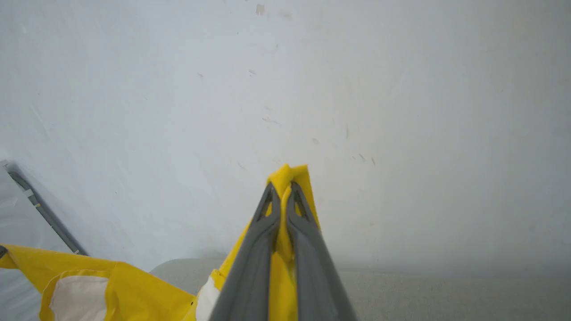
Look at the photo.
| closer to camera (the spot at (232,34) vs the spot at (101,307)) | spot at (101,307) |
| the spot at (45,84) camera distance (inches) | 28.2 |
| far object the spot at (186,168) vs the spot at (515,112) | spot at (186,168) |
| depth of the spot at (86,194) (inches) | 38.3 |
